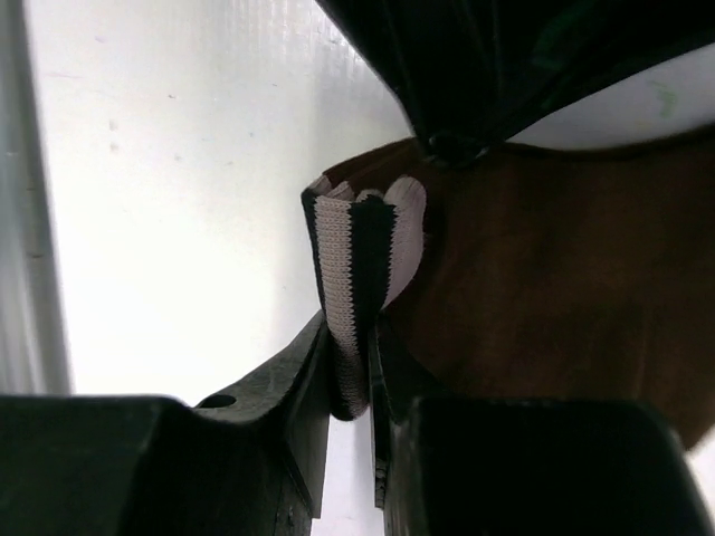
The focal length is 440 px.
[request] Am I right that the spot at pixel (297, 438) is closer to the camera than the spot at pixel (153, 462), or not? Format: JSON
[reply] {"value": false}
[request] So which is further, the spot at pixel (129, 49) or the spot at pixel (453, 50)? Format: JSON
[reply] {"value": "spot at pixel (129, 49)"}
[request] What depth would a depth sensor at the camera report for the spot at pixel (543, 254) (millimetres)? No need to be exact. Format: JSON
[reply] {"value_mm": 132}
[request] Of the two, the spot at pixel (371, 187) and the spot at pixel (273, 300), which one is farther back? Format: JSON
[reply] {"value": "spot at pixel (273, 300)"}
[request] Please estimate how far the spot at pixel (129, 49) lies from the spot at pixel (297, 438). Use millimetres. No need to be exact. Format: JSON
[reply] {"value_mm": 149}
